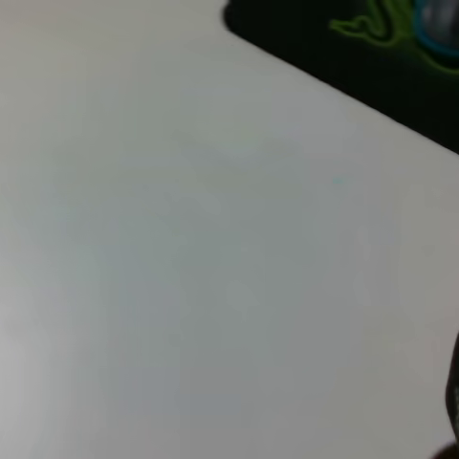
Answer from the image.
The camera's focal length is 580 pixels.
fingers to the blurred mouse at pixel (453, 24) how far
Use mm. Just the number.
396

